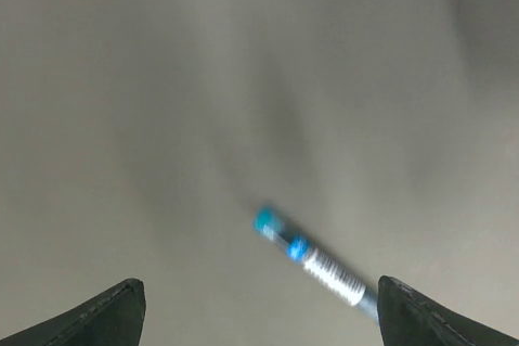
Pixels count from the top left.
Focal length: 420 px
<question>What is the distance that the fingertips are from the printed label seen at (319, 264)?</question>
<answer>5.5 centimetres</answer>
